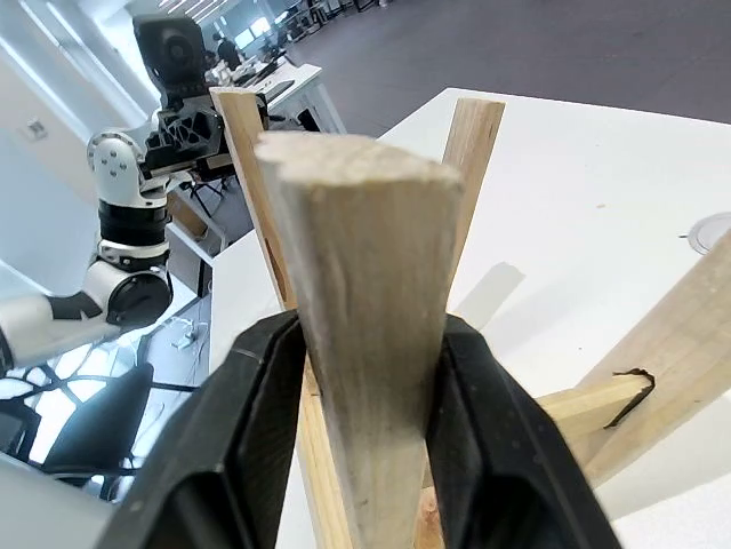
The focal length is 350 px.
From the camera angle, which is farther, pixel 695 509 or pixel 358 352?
pixel 695 509

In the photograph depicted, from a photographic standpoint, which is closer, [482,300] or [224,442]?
[224,442]

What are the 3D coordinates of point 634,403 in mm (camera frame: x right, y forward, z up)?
(115, 148, -46)

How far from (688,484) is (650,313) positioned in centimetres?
14.0

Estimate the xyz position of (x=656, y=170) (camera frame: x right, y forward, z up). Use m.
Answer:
(0.312, 0.368, 0.132)

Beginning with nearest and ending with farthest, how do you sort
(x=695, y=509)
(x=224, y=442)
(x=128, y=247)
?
(x=224, y=442) → (x=695, y=509) → (x=128, y=247)

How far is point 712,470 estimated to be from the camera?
0.202m

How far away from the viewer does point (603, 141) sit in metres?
0.433

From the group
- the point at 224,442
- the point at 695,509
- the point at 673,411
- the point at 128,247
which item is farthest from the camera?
the point at 128,247

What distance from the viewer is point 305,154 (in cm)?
6.3

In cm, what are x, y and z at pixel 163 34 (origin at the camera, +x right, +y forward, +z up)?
(-14.3, 24.6, 18.6)

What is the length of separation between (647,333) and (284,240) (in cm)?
15.9

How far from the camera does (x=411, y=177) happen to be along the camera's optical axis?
5.6 centimetres

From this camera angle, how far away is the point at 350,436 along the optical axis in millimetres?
81

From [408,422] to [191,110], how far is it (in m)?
0.309

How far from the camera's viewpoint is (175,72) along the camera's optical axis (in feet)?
0.865

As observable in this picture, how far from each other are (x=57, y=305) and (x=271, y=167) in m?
0.443

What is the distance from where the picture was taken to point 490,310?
356mm

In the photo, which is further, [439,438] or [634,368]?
[634,368]

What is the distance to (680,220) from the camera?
32.0 cm

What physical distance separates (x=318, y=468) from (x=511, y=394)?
13.7 cm

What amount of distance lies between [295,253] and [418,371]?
1.41 inches

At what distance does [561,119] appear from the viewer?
0.505 metres
